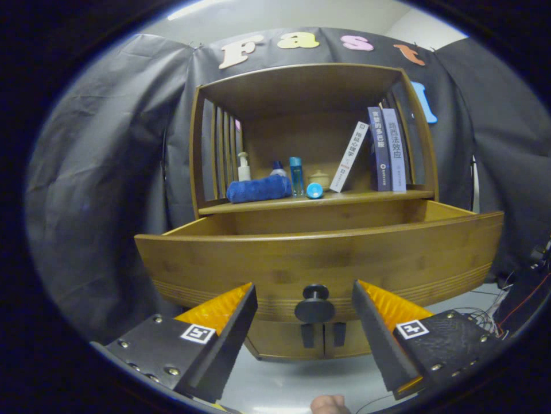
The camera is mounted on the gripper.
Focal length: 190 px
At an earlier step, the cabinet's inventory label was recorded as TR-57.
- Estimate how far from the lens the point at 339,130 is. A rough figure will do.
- 660 mm from the camera.
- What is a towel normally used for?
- Drying or wiping things
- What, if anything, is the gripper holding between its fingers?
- The gripper is not holding anything.
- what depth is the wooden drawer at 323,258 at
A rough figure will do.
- I'd say 155 mm.
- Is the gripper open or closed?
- The gripper is open.
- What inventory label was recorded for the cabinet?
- The inventory label recorded for the cabinet was TR-57.
